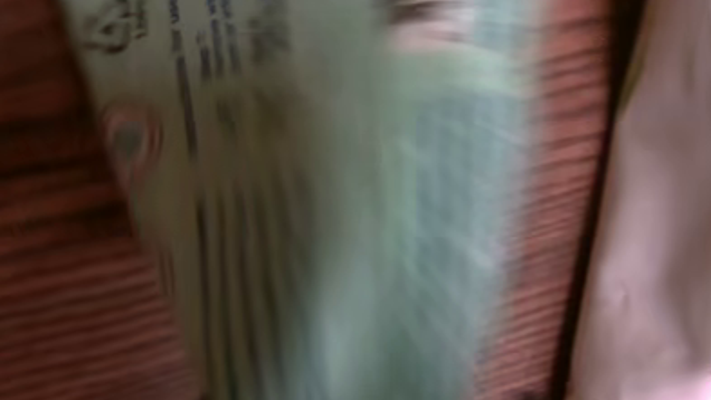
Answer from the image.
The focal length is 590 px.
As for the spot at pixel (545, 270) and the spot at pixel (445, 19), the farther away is the spot at pixel (545, 270).
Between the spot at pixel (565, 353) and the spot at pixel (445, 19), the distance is 10.4 cm.
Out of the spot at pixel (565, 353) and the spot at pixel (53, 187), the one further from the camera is the spot at pixel (565, 353).
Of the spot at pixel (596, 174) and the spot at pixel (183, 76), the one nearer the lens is the spot at pixel (183, 76).
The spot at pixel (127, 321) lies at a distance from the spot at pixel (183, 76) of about 6.2 cm.
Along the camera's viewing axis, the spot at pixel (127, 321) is 14.4 cm out.
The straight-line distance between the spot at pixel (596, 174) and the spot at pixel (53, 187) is 13.7 cm.
